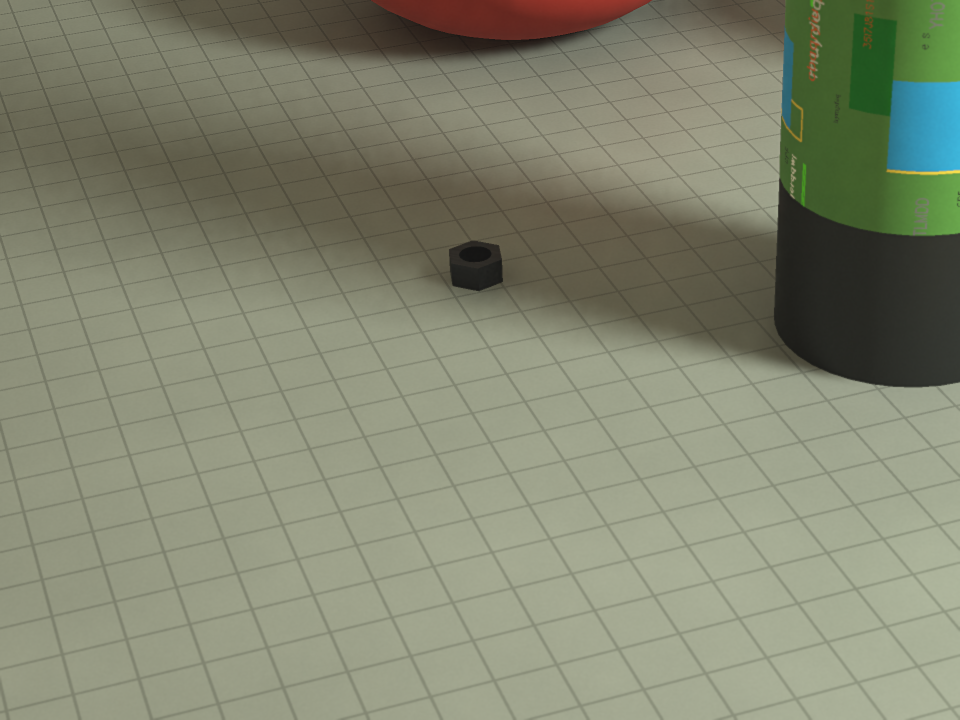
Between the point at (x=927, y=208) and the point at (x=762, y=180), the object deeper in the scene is the point at (x=762, y=180).
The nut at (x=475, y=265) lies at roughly fifty-four centimetres from the camera.
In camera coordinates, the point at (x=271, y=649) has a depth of forty-three centimetres.
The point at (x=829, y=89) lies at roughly forty-seven centimetres from the camera.
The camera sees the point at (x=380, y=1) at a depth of sixty-six centimetres.
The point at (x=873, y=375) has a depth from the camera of fifty centimetres.
